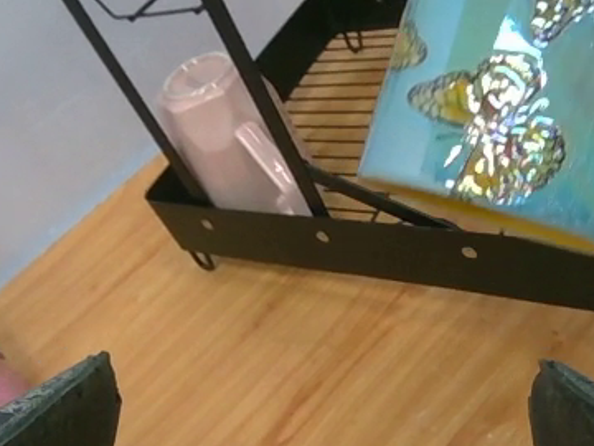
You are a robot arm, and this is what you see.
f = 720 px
Can you tell how far the surface at x=99, y=42 is from the camera? Tell me briefly. Approximately 15.9 inches.
What's the z-distance of the surface at x=319, y=382 from the camera? Tell me briefly. I'd estimate 16.7 inches.
depth check: the surface at x=447, y=370 vs the surface at x=73, y=222, which is farther
Tell me briefly. The surface at x=73, y=222, I'd say.
Determine the additional camera distance of the surface at x=108, y=225 over the surface at x=276, y=132. Tell me briefly. Just about 10.2 inches.
